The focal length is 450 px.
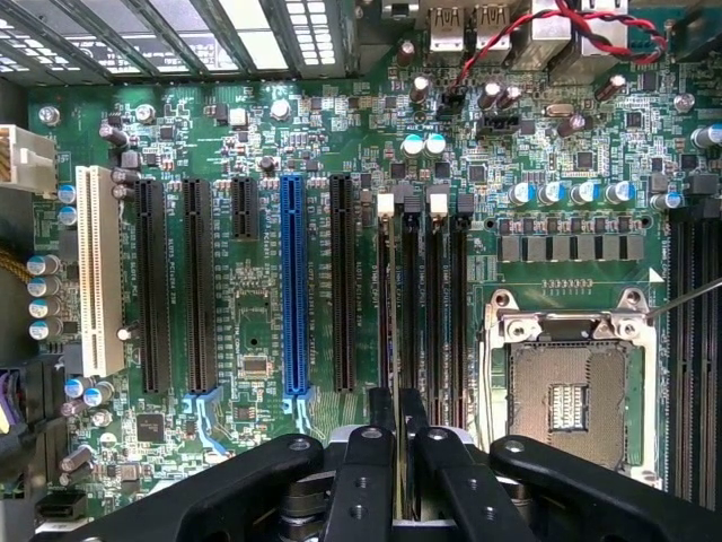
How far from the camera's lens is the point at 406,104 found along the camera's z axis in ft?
0.620

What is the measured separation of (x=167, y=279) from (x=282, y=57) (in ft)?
0.341

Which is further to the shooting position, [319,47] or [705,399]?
[705,399]

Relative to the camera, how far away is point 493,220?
0.190 m

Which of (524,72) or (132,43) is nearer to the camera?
(132,43)

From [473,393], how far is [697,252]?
0.112 m

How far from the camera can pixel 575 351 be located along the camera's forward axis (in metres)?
0.189

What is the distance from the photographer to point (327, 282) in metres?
0.192

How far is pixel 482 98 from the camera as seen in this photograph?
7.19 inches

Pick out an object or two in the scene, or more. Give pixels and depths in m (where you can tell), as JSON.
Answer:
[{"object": "CPU socket", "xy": [570, 395], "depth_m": 0.190}, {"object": "ram", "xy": [397, 465]}]

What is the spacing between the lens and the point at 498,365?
19.1 cm

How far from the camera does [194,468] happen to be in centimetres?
19.6

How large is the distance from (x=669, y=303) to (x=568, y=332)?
40mm

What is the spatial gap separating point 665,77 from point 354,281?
0.518ft

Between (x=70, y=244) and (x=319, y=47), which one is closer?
(x=319, y=47)

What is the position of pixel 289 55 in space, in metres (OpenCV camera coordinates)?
(-0.027, -0.084, 0.168)

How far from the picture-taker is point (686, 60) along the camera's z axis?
18.5 cm

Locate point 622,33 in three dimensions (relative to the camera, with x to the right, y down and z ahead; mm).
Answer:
(94, -87, 158)
